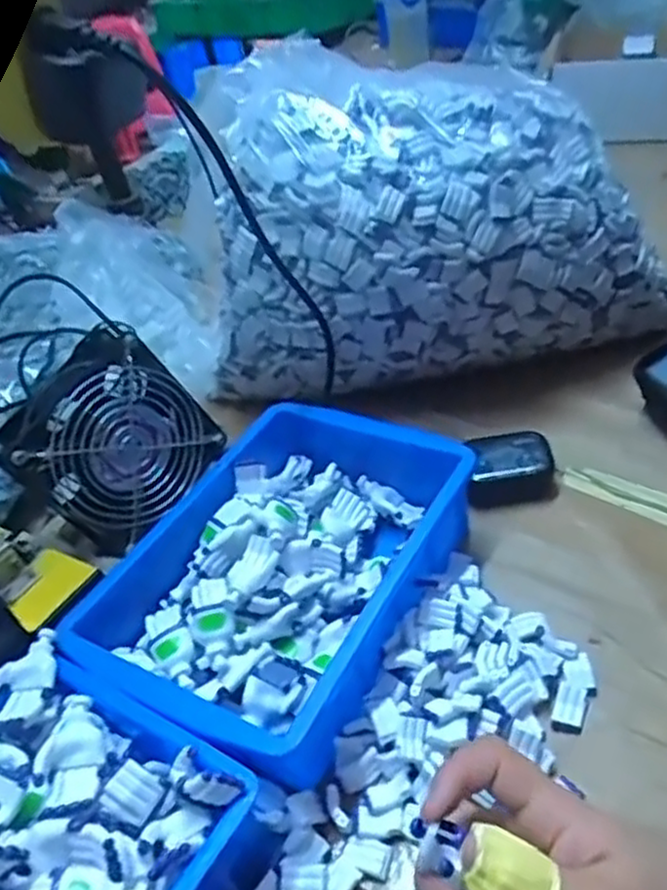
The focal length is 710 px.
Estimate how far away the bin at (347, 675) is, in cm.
48.1
